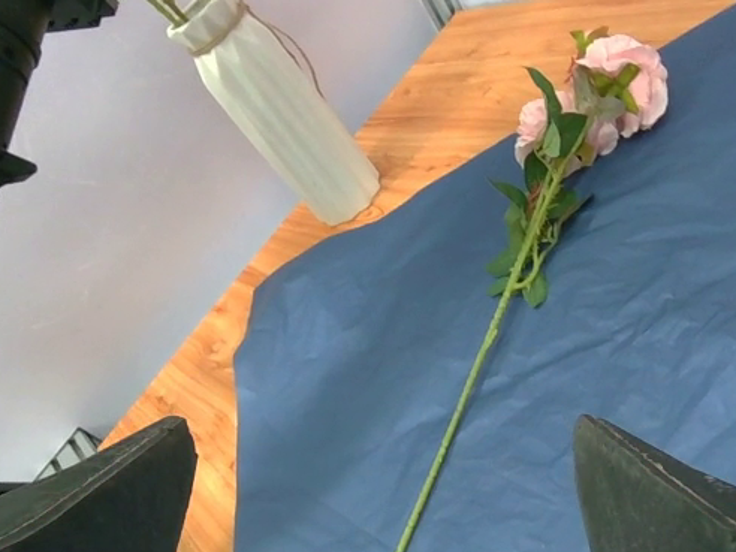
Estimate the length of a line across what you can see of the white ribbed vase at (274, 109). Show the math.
True size ≈ 8.2 cm
Edge pixels: (244, 134), (311, 79)
Size in the image = √((311 − 244)² + (134 − 79)²) = 87 px
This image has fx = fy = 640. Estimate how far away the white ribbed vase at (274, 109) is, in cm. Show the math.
Depth = focal length × true size / size in the image = 640 × 8.2 / 87 = 60.3 cm
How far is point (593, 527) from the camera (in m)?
0.13
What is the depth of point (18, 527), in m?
0.08
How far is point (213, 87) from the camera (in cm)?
57.7
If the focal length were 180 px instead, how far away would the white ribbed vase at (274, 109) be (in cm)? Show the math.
Depth = focal length × true size / size in the image = 180 × 8.2 / 87 = 17.0 cm
